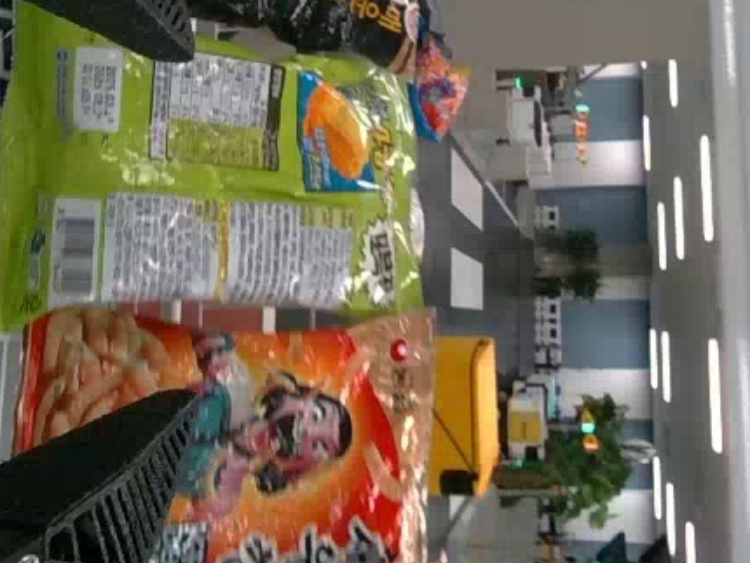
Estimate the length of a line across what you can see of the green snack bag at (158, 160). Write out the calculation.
True span ≈ 22.7 cm
Endpoints: (0, 167), (414, 150)
Span in the image = √((414 − 0)² + (167 − 150)²) = 414 px
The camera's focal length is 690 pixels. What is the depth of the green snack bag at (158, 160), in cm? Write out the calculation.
Distance from the camera = focal length × true span ÷ span in the image = 690 × 22.7 ÷ 414 = 37.8 cm
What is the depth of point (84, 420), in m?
0.32
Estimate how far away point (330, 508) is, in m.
0.36
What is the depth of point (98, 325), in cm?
34.0
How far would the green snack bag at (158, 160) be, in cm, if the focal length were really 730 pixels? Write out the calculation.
Distance from the camera = focal length × true span ÷ span in the image = 730 × 22.7 ÷ 414 = 40.0 cm
